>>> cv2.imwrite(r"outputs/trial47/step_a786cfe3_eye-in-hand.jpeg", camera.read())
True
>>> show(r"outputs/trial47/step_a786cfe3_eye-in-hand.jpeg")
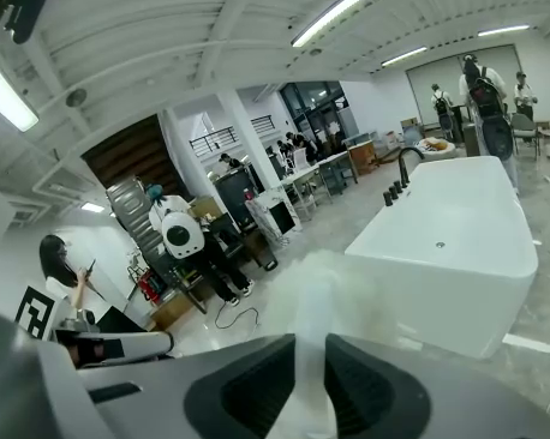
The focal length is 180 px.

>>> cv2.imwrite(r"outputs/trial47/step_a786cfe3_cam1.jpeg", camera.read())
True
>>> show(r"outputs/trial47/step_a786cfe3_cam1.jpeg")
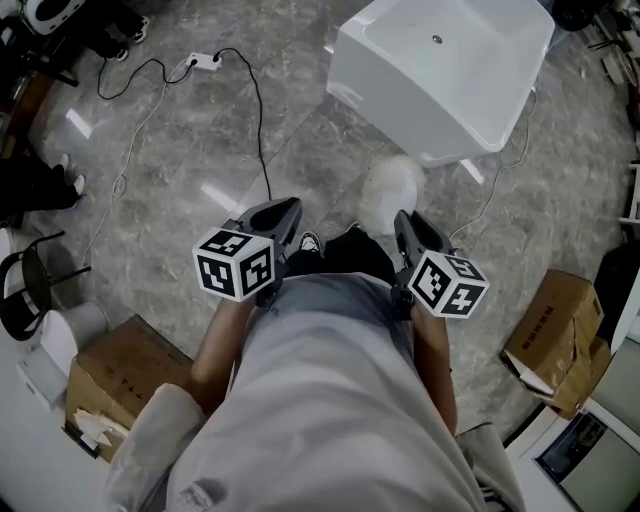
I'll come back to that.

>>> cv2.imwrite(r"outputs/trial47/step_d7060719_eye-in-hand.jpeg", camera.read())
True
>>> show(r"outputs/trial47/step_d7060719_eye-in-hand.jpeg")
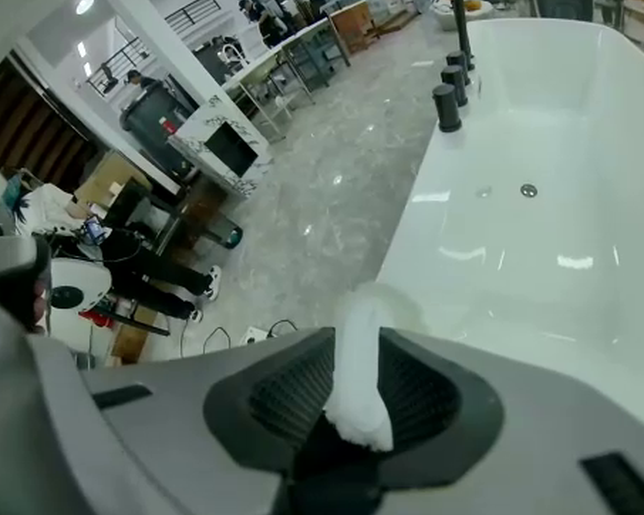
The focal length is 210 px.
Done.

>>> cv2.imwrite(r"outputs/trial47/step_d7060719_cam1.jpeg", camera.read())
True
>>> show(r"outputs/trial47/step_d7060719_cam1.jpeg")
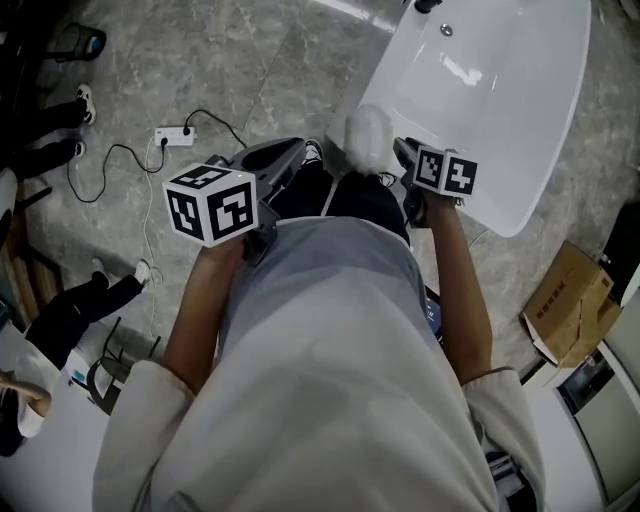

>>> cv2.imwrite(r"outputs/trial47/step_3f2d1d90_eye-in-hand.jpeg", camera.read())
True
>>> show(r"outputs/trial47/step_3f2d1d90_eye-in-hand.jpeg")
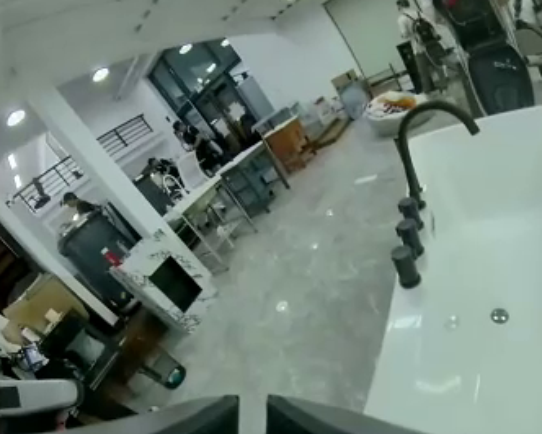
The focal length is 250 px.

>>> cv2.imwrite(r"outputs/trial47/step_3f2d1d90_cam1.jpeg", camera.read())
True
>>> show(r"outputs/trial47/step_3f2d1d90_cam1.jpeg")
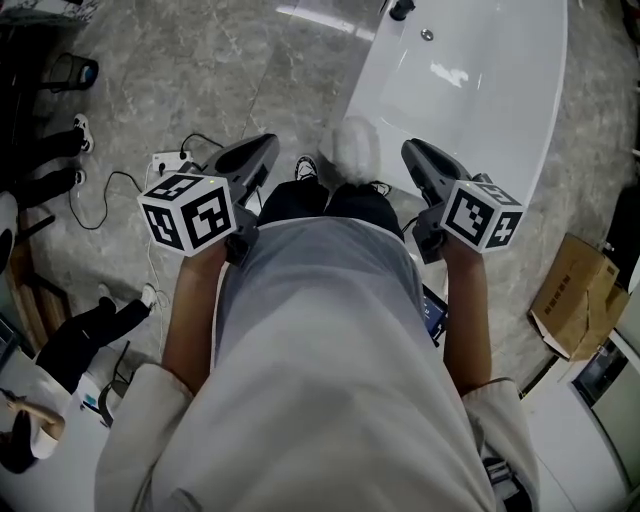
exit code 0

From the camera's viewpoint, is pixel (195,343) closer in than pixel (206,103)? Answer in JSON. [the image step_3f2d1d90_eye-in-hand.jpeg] {"result": true}
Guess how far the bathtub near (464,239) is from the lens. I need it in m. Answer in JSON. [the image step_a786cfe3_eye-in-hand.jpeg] {"result_m": 0.86}
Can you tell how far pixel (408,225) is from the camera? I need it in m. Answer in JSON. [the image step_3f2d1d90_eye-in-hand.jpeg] {"result_m": 0.52}
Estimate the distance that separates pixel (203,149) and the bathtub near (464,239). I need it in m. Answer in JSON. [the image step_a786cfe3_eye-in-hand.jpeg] {"result_m": 9.43}
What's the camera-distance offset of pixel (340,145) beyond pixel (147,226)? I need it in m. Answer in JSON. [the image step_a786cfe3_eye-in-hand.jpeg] {"result_m": 4.52}
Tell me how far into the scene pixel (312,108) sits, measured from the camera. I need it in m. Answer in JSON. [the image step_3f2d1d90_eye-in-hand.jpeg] {"result_m": 5.95}
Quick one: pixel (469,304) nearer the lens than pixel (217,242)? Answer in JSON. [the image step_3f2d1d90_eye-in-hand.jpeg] {"result": true}
